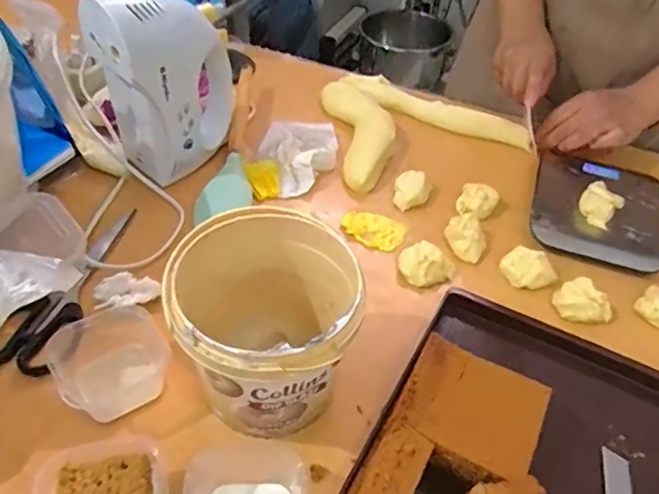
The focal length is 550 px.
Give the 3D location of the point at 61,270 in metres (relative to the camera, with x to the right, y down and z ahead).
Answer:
(-0.182, 0.016, 0.372)

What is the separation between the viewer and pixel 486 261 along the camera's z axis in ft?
1.848

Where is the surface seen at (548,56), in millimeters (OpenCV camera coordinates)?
(275, -239, 701)

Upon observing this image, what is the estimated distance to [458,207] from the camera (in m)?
0.609

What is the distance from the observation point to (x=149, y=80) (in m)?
0.518

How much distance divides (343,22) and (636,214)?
181.7 centimetres

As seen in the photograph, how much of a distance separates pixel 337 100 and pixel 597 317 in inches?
16.26

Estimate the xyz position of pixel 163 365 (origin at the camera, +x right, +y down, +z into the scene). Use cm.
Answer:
(-13.7, 9.8, 44.8)

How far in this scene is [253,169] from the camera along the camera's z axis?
62.7cm

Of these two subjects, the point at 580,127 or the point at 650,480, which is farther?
the point at 580,127

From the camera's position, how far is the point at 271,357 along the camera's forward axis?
321 mm

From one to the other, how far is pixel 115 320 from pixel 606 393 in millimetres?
411

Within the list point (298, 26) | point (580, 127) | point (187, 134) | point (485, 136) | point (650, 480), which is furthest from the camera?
point (298, 26)

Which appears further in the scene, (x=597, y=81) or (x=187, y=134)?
(x=597, y=81)

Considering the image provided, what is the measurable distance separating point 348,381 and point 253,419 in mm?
92

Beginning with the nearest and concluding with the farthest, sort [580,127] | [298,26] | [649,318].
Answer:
1. [649,318]
2. [580,127]
3. [298,26]

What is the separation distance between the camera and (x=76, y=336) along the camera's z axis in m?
0.449

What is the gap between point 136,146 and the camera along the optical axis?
1.973ft

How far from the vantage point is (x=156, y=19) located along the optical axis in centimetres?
51.0

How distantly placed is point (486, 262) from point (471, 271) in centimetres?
2.1

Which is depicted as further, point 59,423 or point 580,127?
point 580,127

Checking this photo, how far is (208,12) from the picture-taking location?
57.6 cm

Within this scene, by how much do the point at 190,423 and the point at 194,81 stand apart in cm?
33.5
